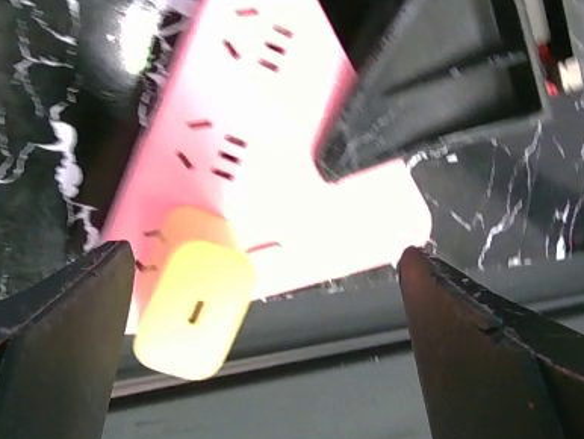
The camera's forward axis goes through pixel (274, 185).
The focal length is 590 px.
If the camera's axes are x right, y down, z forward, what are the coordinates of the yellow plug relative to the camera, in cm? Answer: (-2.4, 3.8, 17.4)
